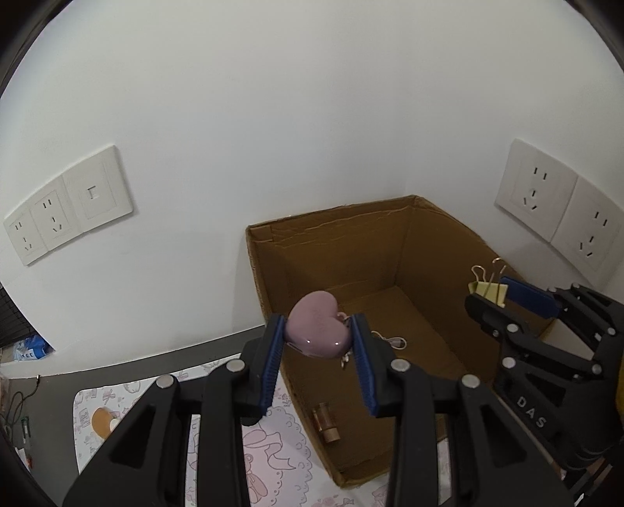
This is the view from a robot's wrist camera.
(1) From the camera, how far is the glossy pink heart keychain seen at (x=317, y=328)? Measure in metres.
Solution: Roughly 0.107 metres.
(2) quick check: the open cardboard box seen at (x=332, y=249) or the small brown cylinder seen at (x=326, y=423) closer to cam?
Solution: The small brown cylinder.
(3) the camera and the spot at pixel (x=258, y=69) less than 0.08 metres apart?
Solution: No.
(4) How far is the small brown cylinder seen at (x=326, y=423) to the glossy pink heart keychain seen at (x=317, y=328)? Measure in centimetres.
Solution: Roughly 24.6 centimetres.
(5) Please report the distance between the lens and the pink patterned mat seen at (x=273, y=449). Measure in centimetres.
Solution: Roughly 26.1 centimetres.
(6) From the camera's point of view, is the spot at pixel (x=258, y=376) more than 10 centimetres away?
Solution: No.
